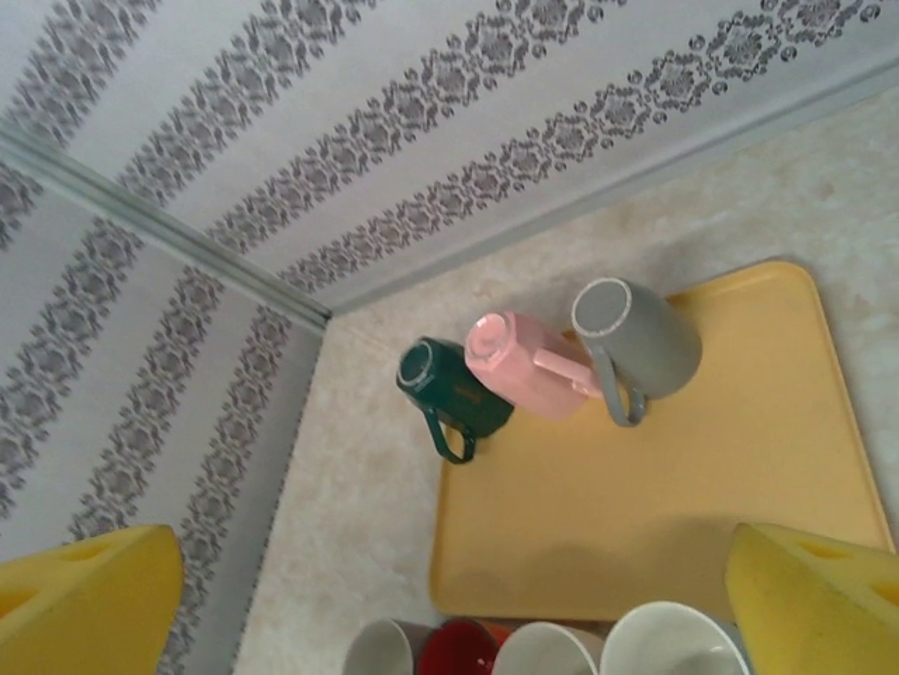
Hey, the place where the pink handle at pixel column 582, row 378 is: how would the white mug at pixel column 663, row 639 have to move to get there, in the camera's left/right, up/down and forward/back? (in m) Round it.

left 0.02, up 0.15, forward 0.14

Would you say the claw sits to the left of the smooth yellow tray at pixel column 579, row 516?

yep

Please state whether the white mug is down or up from the smooth yellow tray at pixel column 579, row 516 in the image frame.

down

